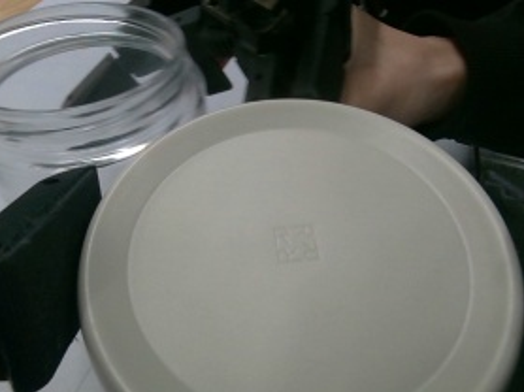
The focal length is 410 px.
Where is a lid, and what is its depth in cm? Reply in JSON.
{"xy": [300, 274], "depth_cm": 7.3}
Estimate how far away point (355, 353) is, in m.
0.066
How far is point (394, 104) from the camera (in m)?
0.190
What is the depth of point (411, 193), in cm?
8.1
